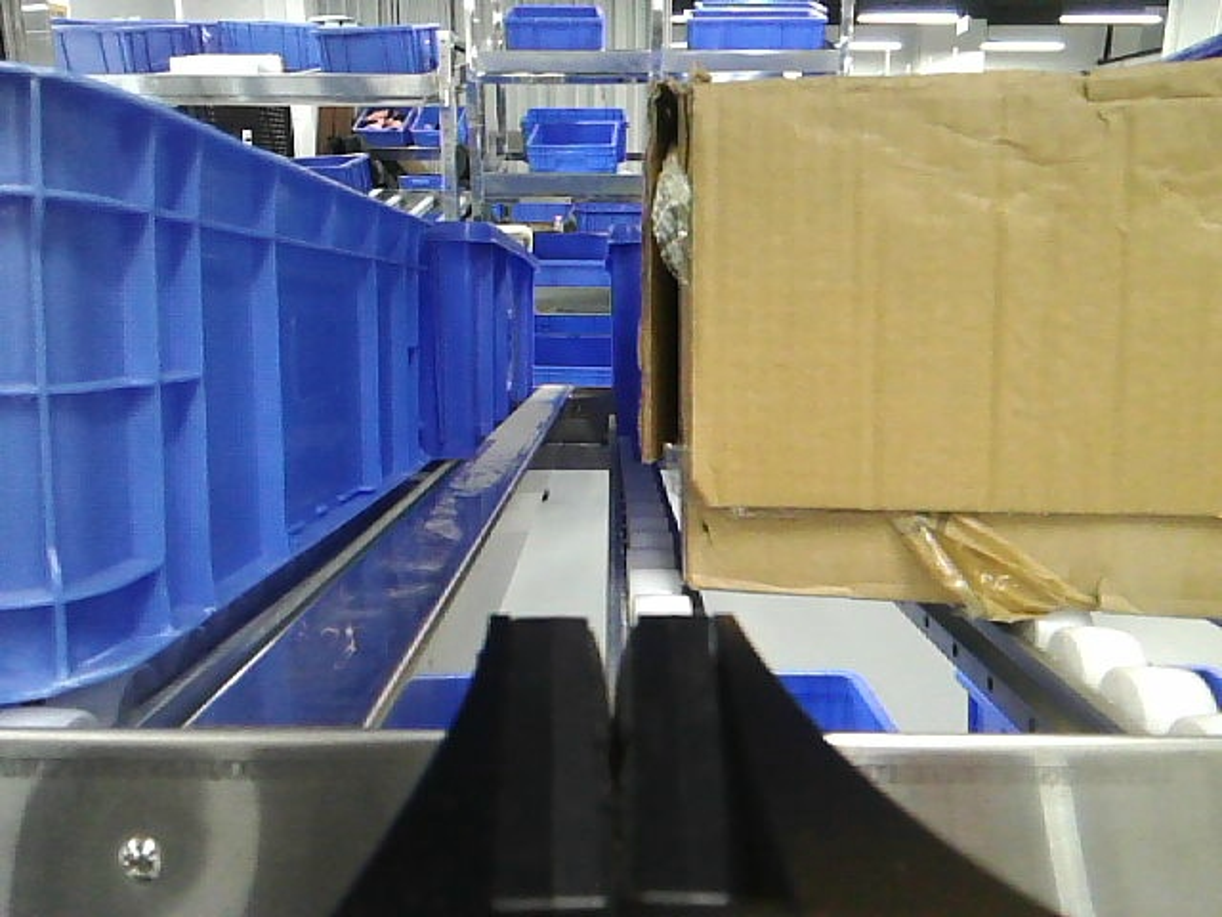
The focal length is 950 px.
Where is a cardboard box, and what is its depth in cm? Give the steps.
Position in the image: (934, 287)
Endpoints: (930, 77), (930, 600)
Apparent size = 600 - 77 = 523 px
Actual size ≈ 18.5 cm
Distance from the camera = focal length · actual size / apparent size = 950 · 18.5 / 523 = 33.6 cm
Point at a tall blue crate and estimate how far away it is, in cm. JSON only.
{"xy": [191, 365], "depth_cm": 29.8}
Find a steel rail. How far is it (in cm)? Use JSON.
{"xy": [191, 824], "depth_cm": 22.5}
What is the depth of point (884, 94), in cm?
33.3
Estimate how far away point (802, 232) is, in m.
0.339
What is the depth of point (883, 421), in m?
0.341
